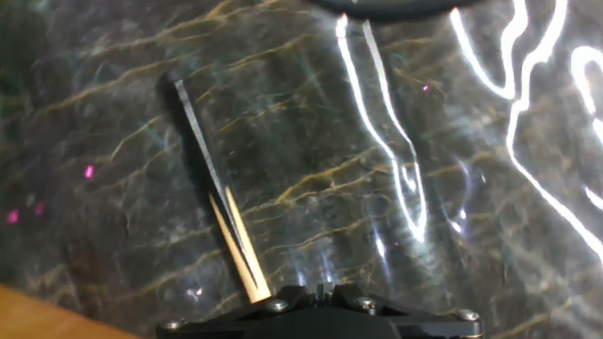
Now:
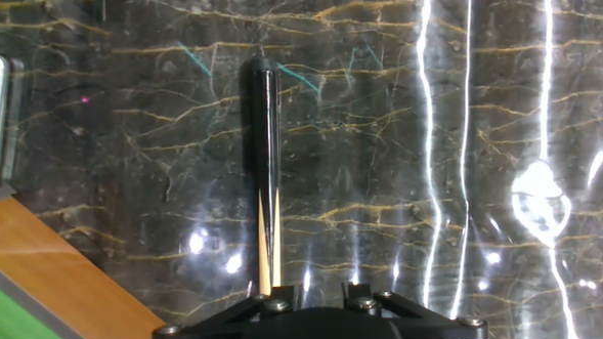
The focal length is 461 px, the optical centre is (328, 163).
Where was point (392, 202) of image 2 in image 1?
[338, 162]
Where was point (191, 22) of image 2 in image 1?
[98, 61]
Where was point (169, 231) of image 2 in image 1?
[143, 263]
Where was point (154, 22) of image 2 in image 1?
[62, 75]
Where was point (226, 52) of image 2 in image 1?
[137, 78]
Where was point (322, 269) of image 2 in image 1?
[298, 248]
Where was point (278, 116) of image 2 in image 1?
[205, 120]
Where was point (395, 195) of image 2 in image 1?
[339, 154]
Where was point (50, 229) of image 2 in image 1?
[38, 300]
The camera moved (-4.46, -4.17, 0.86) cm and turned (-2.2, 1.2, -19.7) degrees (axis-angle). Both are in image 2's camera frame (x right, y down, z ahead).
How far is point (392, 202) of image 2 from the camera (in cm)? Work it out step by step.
In image 1: (338, 162)
Lens distortion: small
Without the rotation = (338, 162) rotated by (2.2, -1.2, 19.7) degrees = (331, 146)
Shift in x = 331 − 392 = -61 px
Pixels from centre = 331 − 328 = 3 px
Depth = (focal length × move right − pixels from centre × move ahead) / shift = (461 × (-4.46) − 3 × 0.86) / (-61) = (-2056.06 − 2.58) / (-61) = -2058.64 / (-61) = 33.7 cm
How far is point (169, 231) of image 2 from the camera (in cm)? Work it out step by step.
In image 1: (143, 263)
Lens distortion: small
Without the rotation = (143, 263) rotated by (2.2, -1.2, 19.7) degrees = (113, 176)
Shift in x = 113 − 169 = -56 px
Pixels from centre = 113 − 328 = -215 px
Depth = (focal length × move right − pixels from centre × move ahead) / shift = (461 × (-4.46) − (-215) × 0.86) / (-56) = (-2056.06 − (-184.9)) / (-56) = -1871.16 / (-56) = 33.4 cm
